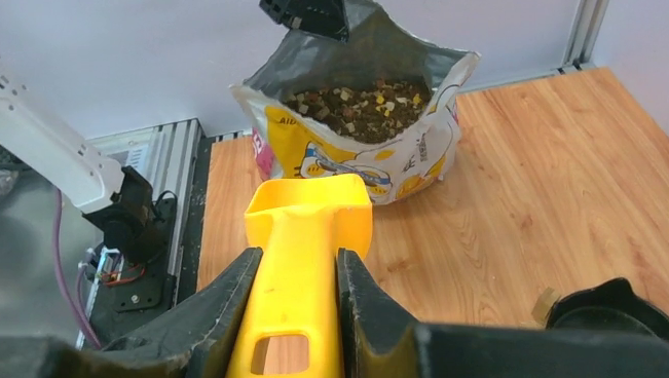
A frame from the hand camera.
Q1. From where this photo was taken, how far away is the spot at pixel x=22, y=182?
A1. Its depth is about 32.4 inches.

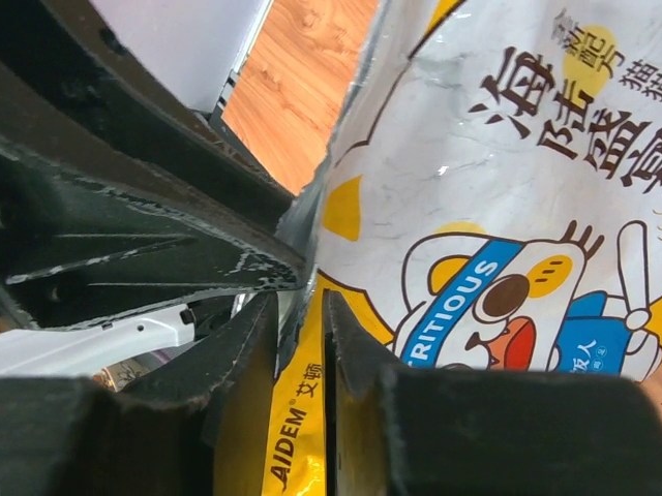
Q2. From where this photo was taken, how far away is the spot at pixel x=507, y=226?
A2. Its depth is about 6.9 inches.

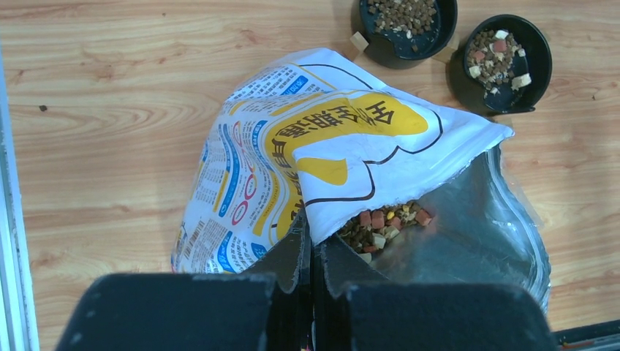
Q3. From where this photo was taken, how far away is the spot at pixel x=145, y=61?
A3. Its depth is about 15.4 inches.

